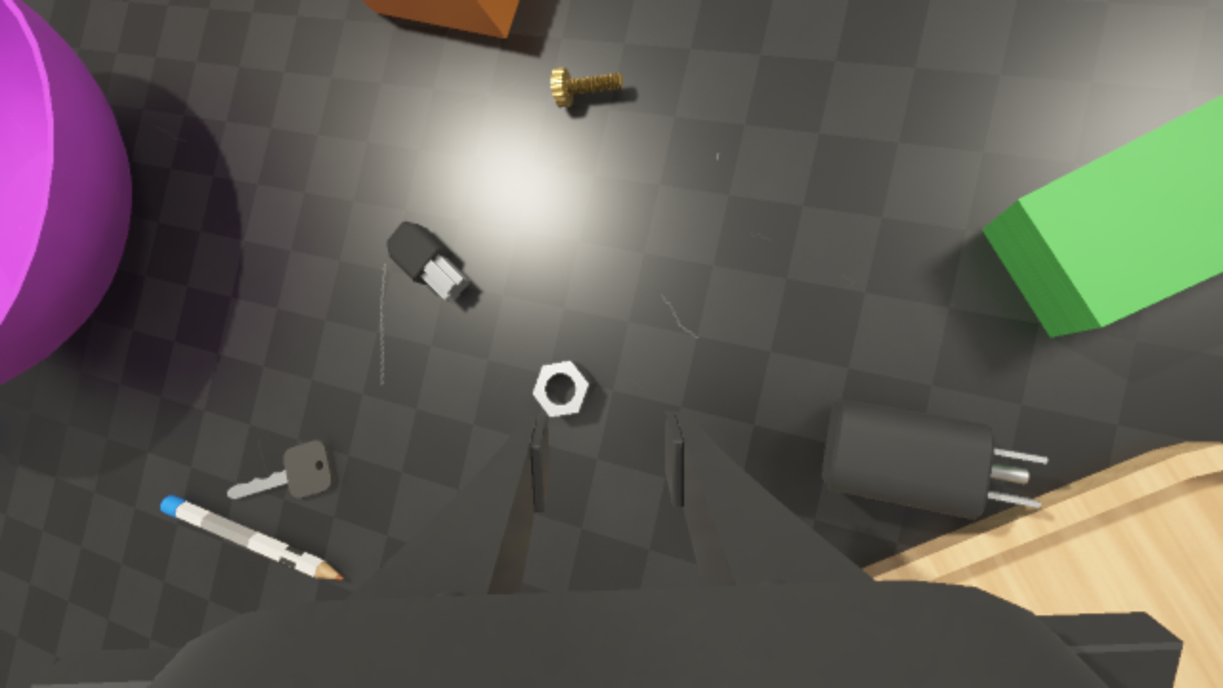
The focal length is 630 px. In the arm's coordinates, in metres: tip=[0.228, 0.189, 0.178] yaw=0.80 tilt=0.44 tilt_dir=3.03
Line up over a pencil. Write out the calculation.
Pencil: pixel (249, 537)
Where the gripper would land: (671, 424)
Error right in the image ≈ -0.185 m
Error up in the image ≈ -0.044 m
Image right, in the arm's axes = (cos(yaw), sin(yaw)) = (cos(0.80), sin(0.80)) = (0.697, 0.717)
Image up, in the arm's axes = (-sin(yaw), cos(yaw)) = (-0.717, 0.697)
Move = error right × image right + error up × image up = -0.185 × (0.697, 0.717) + (-0.044) × (-0.717, 0.697) = (-0.097, -0.163) m
Goal = tip + move = (0.228, 0.189) + (-0.097, -0.163) = (0.131, 0.026) m
Distance to move = √((-0.097)² + (-0.163)²) = 0.190 m
Lined up to begin with (within 0.02 m)? 0.190 ≥ 0.02, so no
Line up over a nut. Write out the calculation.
Nut: pixel (549, 383)
Where the gripper would land: (671, 424)
Error right in the image ≈ -0.046 m
Error up in the image ≈ 0.017 m
Image right, in the arm's axes = (cos(yaw), sin(yaw)) = (cos(0.80), sin(0.80)) = (0.697, 0.717)
Image up, in the arm's axes = (-sin(yaw), cos(yaw)) = (-0.717, 0.697)
Move = error right × image right + error up × image up = -0.046 × (0.697, 0.717) + 0.017 × (-0.717, 0.697) = (-0.044, -0.021) m
Goal = tip + move = (0.228, 0.189) + (-0.044, -0.021) = (0.184, 0.168) m
Distance to move = √((-0.044)² + (-0.021)²) = 0.049 m
Lined up to begin with (within 0.02 m)? 0.049 ≥ 0.02, so no
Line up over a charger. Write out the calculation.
Charger: pixel (916, 459)
Where the gripper would land: (671, 424)
Error right in the image ≈ 0.076 m
Error up in the image ≈ -0.010 m
Image right, in the arm's axes = (cos(yaw), sin(yaw)) = (cos(0.80), sin(0.80)) = (0.697, 0.717)
Image up, in the arm's axes = (-sin(yaw), cos(yaw)) = (-0.717, 0.697)
Move = error right × image right + error up × image up = 0.076 × (0.697, 0.717) + (-0.010) × (-0.717, 0.697) = (0.060, 0.048) m
Goal = tip + move = (0.228, 0.189) + (0.060, 0.048) = (0.288, 0.237) m
Distance to move = √(0.060² + 0.048²) = 0.077 m
Lined up to begin with (within 0.02 m)? 0.077 ≥ 0.02, so no
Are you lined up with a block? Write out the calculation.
Block: pixel (1120, 226)
Where the gripper would land: (671, 424)
Error right in the image ≈ 0.132 m
Error up in the image ≈ 0.052 m
Image right, in the arm's axes = (cos(yaw), sin(yaw)) = (cos(0.80), sin(0.80)) = (0.697, 0.717)
Image up, in the arm's axes = (-sin(yaw), cos(yaw)) = (-0.717, 0.697)
Move = error right × image right + error up × image up = 0.132 × (0.697, 0.717) + 0.052 × (-0.717, 0.697) = (0.055, 0.131) m
Goal = tip + move = (0.228, 0.189) + (0.055, 0.131) = (0.283, 0.320) m
Distance to move = √(0.055² + 0.131²) = 0.142 m
Lined up (within 0.02 m)? 0.142 ≥ 0.02, so no
